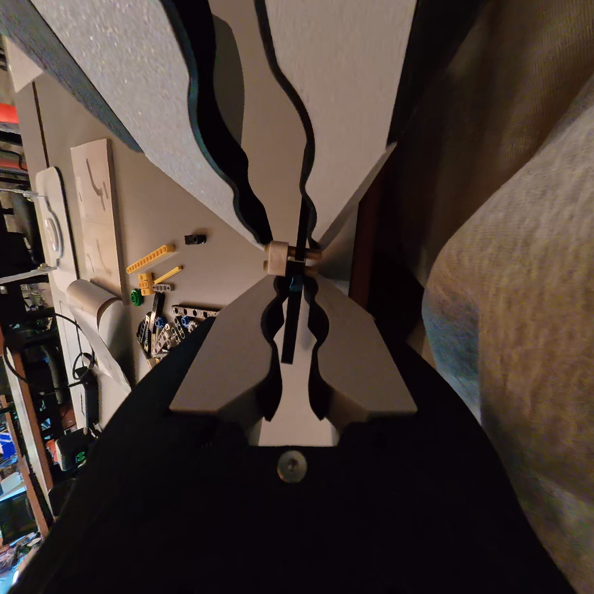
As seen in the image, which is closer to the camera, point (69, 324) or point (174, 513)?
point (174, 513)

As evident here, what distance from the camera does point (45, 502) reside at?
1783mm

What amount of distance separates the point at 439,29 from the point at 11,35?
0.268ft

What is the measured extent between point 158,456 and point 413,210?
0.14 m

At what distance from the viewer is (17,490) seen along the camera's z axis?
13.949ft

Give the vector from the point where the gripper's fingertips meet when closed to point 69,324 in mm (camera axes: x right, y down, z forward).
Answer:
(-498, 74, 394)

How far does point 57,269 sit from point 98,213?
299 millimetres

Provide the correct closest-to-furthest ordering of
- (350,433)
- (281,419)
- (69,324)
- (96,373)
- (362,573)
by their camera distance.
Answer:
(362,573) < (350,433) < (281,419) < (96,373) < (69,324)

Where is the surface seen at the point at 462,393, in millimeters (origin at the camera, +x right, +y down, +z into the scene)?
(71, 41, 107)

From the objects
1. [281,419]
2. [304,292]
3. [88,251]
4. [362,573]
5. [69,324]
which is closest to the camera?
[362,573]

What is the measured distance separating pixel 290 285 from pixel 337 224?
0.05 metres

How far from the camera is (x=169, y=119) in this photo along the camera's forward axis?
0.201ft

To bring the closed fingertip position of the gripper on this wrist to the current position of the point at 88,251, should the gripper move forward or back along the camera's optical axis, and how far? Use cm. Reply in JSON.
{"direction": "forward", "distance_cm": 22.2}

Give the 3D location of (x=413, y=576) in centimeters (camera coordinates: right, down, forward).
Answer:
(1.8, 4.2, 3.8)

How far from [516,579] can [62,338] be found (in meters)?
0.83

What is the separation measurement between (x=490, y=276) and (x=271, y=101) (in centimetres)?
15.4

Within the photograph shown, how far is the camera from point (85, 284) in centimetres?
36.4

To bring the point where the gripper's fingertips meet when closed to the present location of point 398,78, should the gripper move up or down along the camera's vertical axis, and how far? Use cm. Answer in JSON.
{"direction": "up", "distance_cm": 2.9}

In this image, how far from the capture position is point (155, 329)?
28.6cm

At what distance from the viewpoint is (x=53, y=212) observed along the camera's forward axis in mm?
454

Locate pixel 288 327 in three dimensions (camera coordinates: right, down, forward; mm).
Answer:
(-5, 18, 142)

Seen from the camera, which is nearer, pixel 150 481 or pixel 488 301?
pixel 150 481

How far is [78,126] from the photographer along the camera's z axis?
326mm

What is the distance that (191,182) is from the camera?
0.258 ft

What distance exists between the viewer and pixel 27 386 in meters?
1.39

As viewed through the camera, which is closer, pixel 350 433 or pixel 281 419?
pixel 350 433

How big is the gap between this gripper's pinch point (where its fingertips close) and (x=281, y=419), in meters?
0.12
